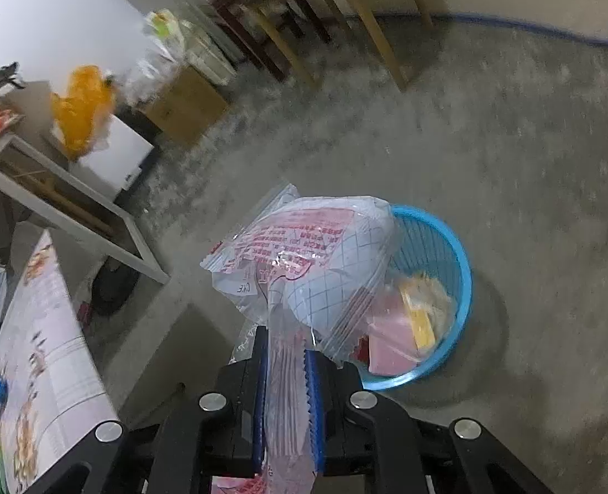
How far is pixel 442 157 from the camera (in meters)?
0.716

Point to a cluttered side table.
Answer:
[29, 166]

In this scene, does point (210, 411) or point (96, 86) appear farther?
point (96, 86)

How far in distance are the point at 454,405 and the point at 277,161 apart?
2.709ft

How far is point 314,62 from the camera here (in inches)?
47.43

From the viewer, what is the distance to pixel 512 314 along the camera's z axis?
0.497m

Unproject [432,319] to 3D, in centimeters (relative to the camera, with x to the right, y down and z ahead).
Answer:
(20.2, 11.1, 49.9)

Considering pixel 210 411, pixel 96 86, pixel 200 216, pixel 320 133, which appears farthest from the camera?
pixel 96 86

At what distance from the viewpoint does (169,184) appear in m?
1.353

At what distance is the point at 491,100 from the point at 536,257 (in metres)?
0.432

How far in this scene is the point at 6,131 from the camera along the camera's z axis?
84.9 centimetres

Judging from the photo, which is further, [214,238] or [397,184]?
[214,238]

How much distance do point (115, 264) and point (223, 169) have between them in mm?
597

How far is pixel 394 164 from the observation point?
0.778 m

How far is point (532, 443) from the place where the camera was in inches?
14.86

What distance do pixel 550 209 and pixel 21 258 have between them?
1.754 meters

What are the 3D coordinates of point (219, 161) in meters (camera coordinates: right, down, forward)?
(-0.309, -0.319, 1.208)

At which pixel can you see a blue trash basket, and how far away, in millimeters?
(457, 271), 399 millimeters

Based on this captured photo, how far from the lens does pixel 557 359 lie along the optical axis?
418 mm
